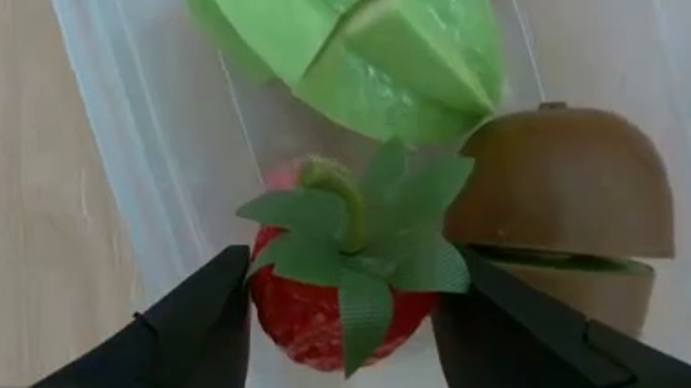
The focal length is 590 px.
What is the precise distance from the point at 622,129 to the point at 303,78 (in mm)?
66

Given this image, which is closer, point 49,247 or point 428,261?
point 428,261

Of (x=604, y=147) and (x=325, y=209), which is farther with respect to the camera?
(x=604, y=147)

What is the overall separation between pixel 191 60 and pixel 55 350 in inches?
3.70

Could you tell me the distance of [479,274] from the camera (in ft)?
0.306

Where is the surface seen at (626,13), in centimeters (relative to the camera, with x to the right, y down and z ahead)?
(7.5, -4.9, 16.4)

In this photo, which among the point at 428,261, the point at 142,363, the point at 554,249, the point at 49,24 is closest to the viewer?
the point at 142,363

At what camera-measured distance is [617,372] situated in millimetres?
65

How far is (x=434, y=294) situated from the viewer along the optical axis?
95mm

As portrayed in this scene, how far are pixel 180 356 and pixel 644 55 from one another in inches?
5.97

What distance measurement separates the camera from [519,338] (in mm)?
75

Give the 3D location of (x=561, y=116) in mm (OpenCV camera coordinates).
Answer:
(45, -16, 129)

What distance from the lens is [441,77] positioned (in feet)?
0.414

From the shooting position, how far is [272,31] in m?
0.114

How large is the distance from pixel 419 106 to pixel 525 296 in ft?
0.189

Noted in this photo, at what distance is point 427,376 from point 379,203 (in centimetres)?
9.7

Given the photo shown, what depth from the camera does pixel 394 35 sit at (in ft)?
0.392

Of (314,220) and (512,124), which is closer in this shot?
(314,220)

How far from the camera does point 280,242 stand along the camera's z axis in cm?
9.0

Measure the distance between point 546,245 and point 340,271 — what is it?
0.054m

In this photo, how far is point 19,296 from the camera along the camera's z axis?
16.4cm

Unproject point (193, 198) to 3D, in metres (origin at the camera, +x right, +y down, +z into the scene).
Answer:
(-0.043, 0.001, 0.164)

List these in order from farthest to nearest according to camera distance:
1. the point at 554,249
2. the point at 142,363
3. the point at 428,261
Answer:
the point at 554,249 → the point at 428,261 → the point at 142,363
